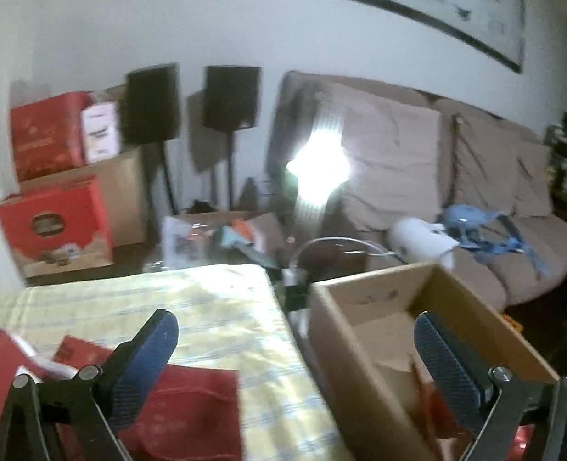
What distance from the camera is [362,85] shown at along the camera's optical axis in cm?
95.9

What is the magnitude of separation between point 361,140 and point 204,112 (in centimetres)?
53.2

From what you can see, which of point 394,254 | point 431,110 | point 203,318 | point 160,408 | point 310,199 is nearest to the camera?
point 160,408

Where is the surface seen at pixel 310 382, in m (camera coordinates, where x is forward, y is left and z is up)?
(0.272, -0.028, -0.163)

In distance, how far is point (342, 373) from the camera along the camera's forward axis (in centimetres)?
31.0

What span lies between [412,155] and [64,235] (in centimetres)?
113.8

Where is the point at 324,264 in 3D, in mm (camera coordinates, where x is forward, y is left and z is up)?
(552, -80, -67)

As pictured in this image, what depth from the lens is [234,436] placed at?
193 mm

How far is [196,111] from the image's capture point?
38.63 inches

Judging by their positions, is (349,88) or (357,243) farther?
(349,88)

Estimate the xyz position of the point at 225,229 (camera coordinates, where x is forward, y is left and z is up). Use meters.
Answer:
(0.771, 0.159, 0.002)

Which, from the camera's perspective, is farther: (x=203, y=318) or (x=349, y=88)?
(x=349, y=88)

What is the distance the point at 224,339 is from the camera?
31.7cm

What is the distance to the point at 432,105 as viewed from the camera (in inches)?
41.10

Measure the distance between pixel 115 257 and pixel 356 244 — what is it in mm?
644

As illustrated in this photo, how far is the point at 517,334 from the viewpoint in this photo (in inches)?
10.71

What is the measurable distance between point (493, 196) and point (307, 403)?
1.336 meters

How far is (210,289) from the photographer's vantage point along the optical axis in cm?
38.7

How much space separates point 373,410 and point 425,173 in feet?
3.080

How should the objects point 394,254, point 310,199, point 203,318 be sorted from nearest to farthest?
point 203,318
point 310,199
point 394,254

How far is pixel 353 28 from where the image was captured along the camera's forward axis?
934 mm

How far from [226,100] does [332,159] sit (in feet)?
1.513

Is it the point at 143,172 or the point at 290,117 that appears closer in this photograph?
the point at 143,172
